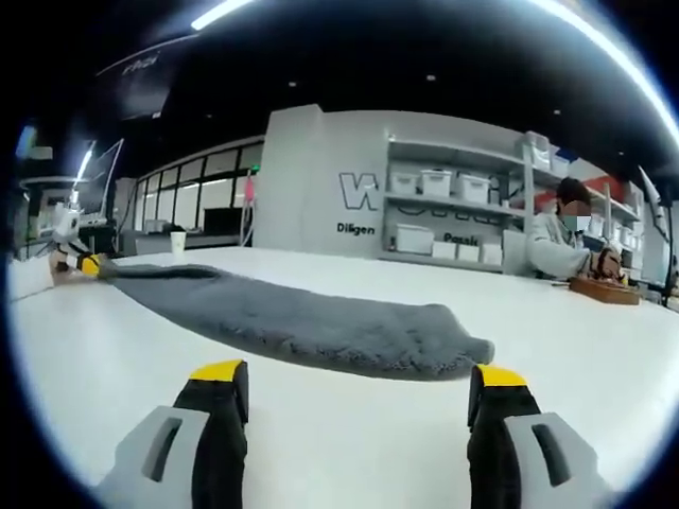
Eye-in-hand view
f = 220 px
**Question:** Camera distance of the shelves at (446, 217)?
**Answer:** 245 centimetres

**Question:** How do pixel (249, 162) and pixel (370, 367) compare, which is closer to the camera?
**Answer:** pixel (370, 367)

**Question:** Relative to pixel (472, 328), how far back does pixel (501, 239) sit?
**Answer:** 202 centimetres

**Question:** how far apart the shelves at (446, 217) and pixel (370, 367)
**Answer:** 261 centimetres

**Question:** Which is nearest the camera out of pixel (286, 243) and pixel (399, 251)?
**Answer:** pixel (399, 251)

**Question:** What is the distance between the camera and pixel (312, 323)?
**Answer:** 24 centimetres

